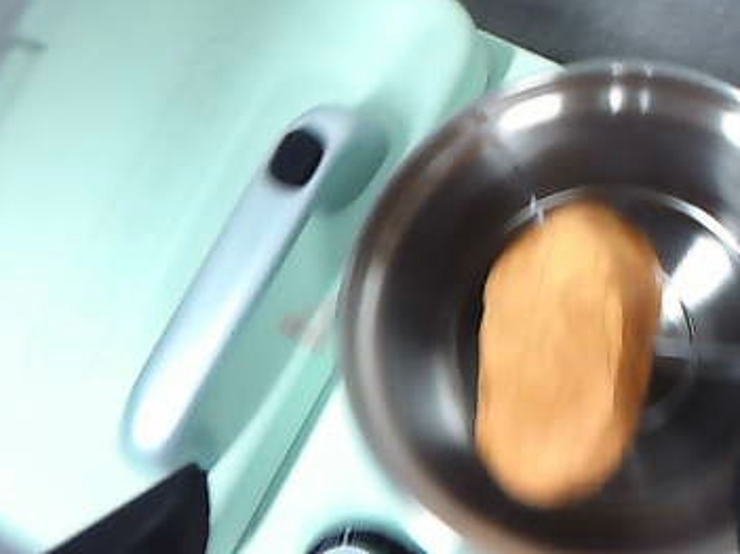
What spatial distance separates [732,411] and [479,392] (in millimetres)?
75

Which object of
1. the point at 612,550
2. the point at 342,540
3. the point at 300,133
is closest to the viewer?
the point at 612,550

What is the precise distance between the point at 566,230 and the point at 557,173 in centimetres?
2.0

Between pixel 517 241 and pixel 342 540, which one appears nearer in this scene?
pixel 517 241

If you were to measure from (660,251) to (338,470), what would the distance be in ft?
0.498

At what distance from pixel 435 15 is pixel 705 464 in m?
0.184

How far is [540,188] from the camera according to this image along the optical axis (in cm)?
28.5

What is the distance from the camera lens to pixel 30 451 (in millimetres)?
362

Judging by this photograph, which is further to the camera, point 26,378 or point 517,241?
point 26,378

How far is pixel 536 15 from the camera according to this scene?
1.423ft

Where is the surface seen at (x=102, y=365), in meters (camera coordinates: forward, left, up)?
(0.359, 0.096, -0.032)

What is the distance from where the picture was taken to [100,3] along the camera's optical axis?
389mm

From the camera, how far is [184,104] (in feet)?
1.210

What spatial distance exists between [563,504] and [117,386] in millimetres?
172

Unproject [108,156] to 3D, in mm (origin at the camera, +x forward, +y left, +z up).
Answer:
(374, 98, 46)

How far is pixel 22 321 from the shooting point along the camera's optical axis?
1.218 feet

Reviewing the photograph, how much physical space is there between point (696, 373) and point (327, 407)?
0.477ft

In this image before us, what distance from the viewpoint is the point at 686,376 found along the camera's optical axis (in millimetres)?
283

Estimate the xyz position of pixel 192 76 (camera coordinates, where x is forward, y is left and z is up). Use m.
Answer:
(0.370, 0.067, 0.076)

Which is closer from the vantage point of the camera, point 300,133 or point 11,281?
point 300,133

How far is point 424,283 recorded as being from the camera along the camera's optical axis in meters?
0.283

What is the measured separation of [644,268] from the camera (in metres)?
0.271

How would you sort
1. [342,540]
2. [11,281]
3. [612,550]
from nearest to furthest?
[612,550] → [342,540] → [11,281]
